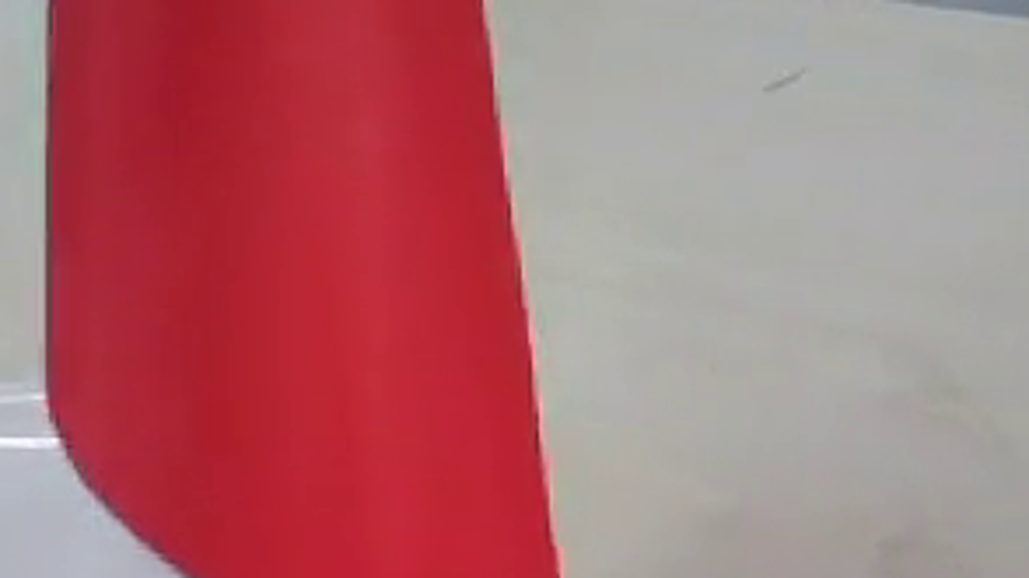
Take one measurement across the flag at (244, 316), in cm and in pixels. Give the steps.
Actual span ≈ 5.7 cm
Endpoints: (45, 342), (524, 280)
Span in pixels = √((524 - 45)² + (342 - 280)²) = 483 px
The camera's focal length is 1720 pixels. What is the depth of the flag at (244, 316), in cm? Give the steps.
Depth = focal length × actual span / span in pixels = 1720 × 5.7 / 483 = 20.3 cm
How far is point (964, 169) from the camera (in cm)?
50.5
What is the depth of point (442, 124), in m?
0.196
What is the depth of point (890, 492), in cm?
38.7
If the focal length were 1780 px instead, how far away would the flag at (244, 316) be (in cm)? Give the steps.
Depth = focal length × actual span / span in pixels = 1780 × 5.7 / 483 = 21.0 cm
